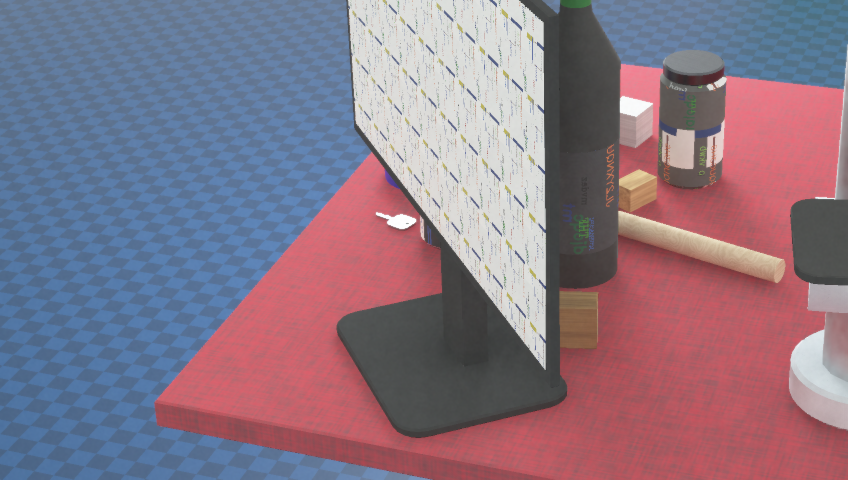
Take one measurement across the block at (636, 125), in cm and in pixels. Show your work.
True size ≈ 5.5 cm
Endpoints: (636, 100), (636, 146)
Apparent size = 146 - 100 = 46 px
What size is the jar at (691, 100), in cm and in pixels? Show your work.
True size ≈ 15.3 cm
Endpoints: (688, 188), (694, 50)
Apparent size = sqrt((694 - 688)^2 + (188 - 50)^2) = 138 px
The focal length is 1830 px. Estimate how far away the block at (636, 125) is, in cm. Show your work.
Distance from the camera = focal length * true size / apparent size = 1830 * 5.5 / 46 = 218.8 cm
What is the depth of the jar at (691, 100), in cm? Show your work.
Distance from the camera = focal length * true size / apparent size = 1830 * 15.3 / 138 = 202.9 cm
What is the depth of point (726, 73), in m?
3.760
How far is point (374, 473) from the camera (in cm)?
261.2
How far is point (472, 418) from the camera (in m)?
1.655
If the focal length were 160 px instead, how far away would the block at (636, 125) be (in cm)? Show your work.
Distance from the camera = focal length * true size / apparent size = 160 * 5.5 / 46 = 19.1 cm
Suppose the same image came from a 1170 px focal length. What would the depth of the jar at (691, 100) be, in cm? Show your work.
Distance from the camera = focal length * true size / apparent size = 1170 * 15.3 / 138 = 129.7 cm
